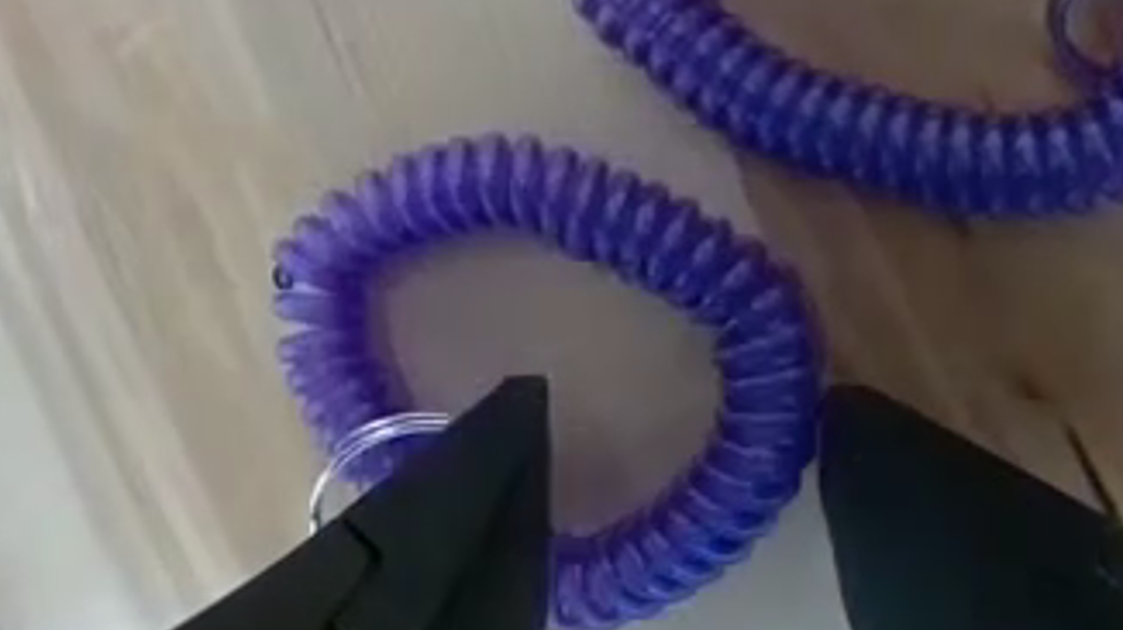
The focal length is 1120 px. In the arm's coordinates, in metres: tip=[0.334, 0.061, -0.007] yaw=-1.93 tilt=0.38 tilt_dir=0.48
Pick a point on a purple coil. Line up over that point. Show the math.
Purple coil: at (497, 184)
Spot straight below the gripper: (696, 450)
Error right in the picture ≈ -0.011 m
Error up in the picture ≈ 0.026 m
Picture right, in the arm's axes = (cos(yaw), sin(yaw)) = (cos(-1.93), sin(-1.93)) = (-0.352, -0.936)
Picture up, in the arm's axes = (-sin(yaw), cos(yaw)) = (0.936, -0.352)
Move = error right × picture right + error up × picture up = -0.011 × (-0.352, -0.936) + 0.026 × (0.936, -0.352) = (0.028, 0.001) m
Target = tip + move = (0.334, 0.061) + (0.028, 0.001) = (0.362, 0.062) m
Distance to move = √(0.028² + 0.001²) = 0.028 m
Lined up already (within 0.02 m)? 0.028 ≥ 0.02, so no
